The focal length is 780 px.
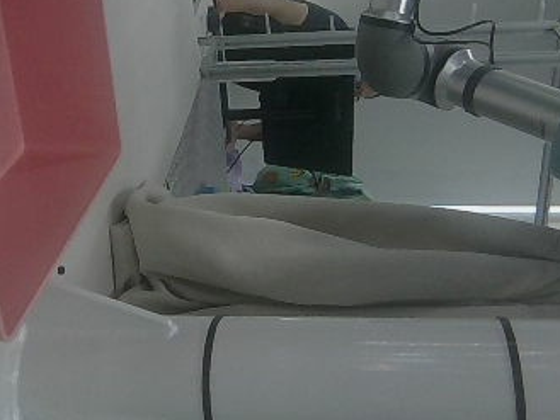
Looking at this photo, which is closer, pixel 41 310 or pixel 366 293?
pixel 41 310

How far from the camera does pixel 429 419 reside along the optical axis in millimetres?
694

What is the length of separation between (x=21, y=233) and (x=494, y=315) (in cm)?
70.1

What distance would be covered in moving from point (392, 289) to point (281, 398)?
42.6cm

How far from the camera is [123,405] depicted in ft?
2.312

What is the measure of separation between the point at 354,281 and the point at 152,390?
44.3 centimetres

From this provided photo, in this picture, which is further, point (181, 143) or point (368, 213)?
point (181, 143)

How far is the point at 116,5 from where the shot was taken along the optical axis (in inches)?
44.67

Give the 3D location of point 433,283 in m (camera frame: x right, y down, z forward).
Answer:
(0.206, 0.098, 1.106)

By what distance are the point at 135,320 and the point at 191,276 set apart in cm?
35.6

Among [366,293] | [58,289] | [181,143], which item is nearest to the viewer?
[58,289]

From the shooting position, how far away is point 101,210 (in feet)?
3.451

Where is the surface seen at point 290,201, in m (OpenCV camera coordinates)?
(0.015, -0.013, 1.177)

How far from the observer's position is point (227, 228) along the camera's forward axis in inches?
42.24

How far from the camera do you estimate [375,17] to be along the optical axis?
1328 mm

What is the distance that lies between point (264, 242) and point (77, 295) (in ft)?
1.335

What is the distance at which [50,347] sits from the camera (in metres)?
0.726

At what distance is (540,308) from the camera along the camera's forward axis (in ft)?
3.674

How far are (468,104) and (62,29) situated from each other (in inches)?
33.45

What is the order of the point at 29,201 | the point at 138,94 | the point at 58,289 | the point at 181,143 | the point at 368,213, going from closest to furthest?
the point at 29,201
the point at 58,289
the point at 368,213
the point at 138,94
the point at 181,143

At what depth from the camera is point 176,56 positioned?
1588mm

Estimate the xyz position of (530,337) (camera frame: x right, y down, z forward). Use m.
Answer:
(0.214, 0.109, 0.718)

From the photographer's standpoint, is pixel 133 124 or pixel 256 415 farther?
pixel 133 124
